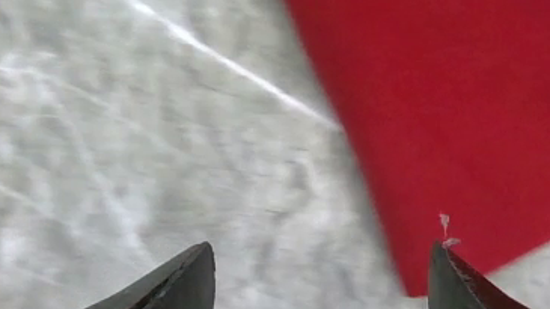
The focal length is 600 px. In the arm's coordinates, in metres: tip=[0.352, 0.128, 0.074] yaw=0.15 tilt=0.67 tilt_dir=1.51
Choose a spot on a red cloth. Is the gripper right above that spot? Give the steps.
Red cloth: pixel (546, 17)
Spot straight below the gripper: (296, 199)
Gap right in the image: about 0.081 m
Gap up in the image: about 0.062 m
Image right, in the arm's axes = (cos(yaw), sin(yaw)) = (cos(0.15), sin(0.15)) = (0.989, 0.149)
Image up, in the arm's axes = (-sin(yaw), cos(yaw)) = (-0.149, 0.989)
Move = gap right * image right + gap up * image up = 0.081 * (0.989, 0.149) + 0.062 * (-0.149, 0.989) = (0.071, 0.073) m
New position = tip + move = (0.352, 0.128) + (0.071, 0.073) = (0.423, 0.201) m
Distance to move = sqrt(0.071^2 + 0.073^2) = 0.102 m
Lined up (within 0.02 m)? 0.102 >= 0.02, so no
